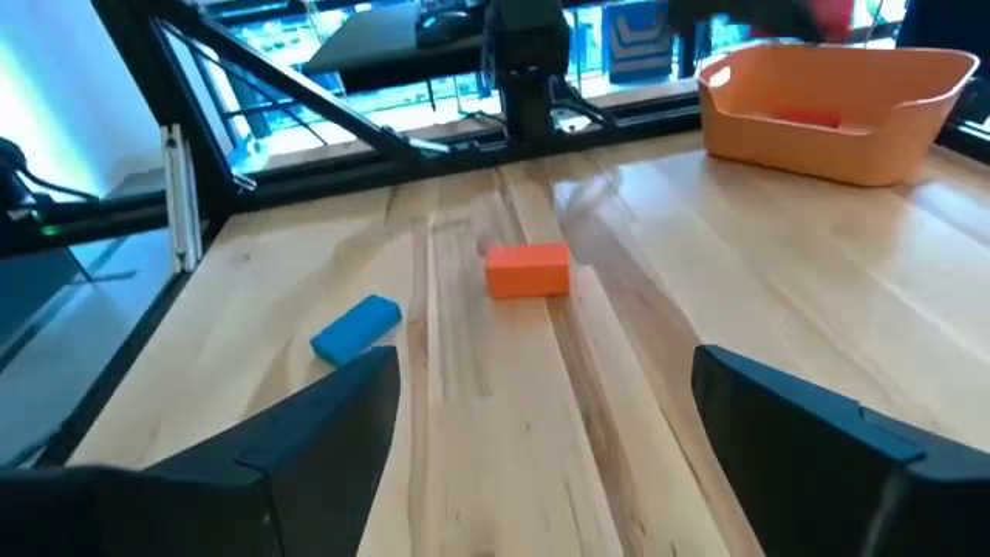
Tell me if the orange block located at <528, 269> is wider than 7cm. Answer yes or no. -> No.
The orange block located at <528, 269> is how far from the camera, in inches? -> About 14.3in.
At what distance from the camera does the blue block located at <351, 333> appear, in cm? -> It's 35.0cm away.
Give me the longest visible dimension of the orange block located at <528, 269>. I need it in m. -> It comes to about 0.059m.
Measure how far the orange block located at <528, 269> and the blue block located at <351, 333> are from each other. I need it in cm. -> Looks like 13.1cm.
